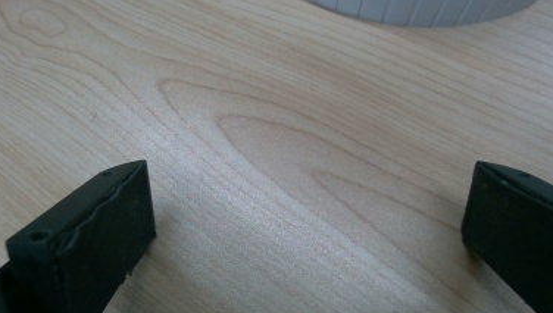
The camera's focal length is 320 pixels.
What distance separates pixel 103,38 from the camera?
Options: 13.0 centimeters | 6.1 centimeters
13.0 centimeters
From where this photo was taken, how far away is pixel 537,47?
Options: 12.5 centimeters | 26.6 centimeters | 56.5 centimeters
12.5 centimeters
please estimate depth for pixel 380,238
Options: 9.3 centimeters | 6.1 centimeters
9.3 centimeters
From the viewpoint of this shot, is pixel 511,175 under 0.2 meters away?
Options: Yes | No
Yes
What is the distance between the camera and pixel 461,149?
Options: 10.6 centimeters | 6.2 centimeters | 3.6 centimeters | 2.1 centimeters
10.6 centimeters
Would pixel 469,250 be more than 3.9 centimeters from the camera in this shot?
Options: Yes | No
Yes
